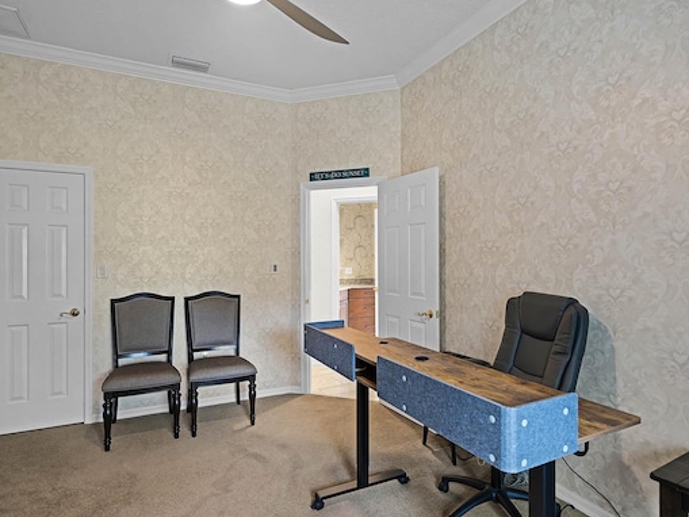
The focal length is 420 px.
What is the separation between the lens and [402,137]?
3.85m

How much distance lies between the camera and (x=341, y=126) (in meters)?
4.04

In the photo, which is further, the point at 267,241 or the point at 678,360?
the point at 267,241

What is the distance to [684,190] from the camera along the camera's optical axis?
1809 millimetres

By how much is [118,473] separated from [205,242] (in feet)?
6.34

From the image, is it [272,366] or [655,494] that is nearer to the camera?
[655,494]

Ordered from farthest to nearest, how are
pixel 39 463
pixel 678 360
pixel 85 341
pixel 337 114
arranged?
pixel 337 114 → pixel 85 341 → pixel 39 463 → pixel 678 360

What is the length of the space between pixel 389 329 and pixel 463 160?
1560 millimetres

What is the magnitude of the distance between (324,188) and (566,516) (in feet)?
10.2

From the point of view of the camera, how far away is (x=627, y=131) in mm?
2030

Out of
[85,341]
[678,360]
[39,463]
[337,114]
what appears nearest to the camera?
[678,360]

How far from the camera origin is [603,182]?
2.14m

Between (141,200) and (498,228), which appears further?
(141,200)

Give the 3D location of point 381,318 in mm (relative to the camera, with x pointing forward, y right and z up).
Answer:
(3845, 332, -546)

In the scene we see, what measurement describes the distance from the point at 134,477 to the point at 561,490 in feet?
8.24

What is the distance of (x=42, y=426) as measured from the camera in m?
3.28

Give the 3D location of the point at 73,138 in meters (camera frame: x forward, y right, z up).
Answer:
(3.39, -2.17, 0.96)

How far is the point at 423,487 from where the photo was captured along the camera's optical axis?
8.07 feet

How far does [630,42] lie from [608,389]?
66.0 inches

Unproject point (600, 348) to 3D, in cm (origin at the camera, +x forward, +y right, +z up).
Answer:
(217, 131, -46)

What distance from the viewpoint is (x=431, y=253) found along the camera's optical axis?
3.28 metres

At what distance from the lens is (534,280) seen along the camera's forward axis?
8.33 feet

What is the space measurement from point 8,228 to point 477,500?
3.70 m
